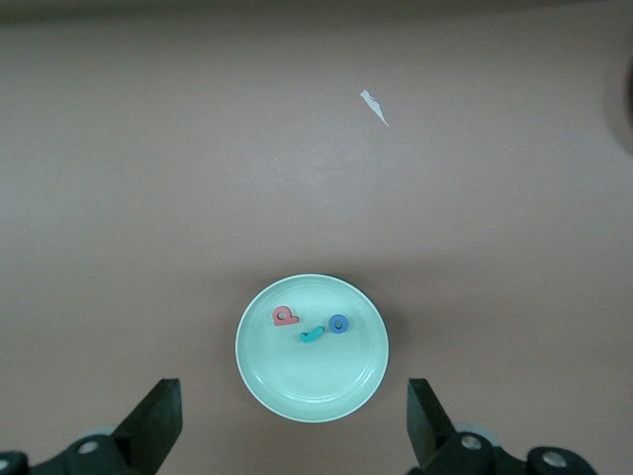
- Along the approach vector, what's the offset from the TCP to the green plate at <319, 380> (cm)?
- It's 34.2 cm.
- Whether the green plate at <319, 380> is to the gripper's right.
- Yes
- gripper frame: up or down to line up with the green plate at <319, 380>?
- Move the gripper down.
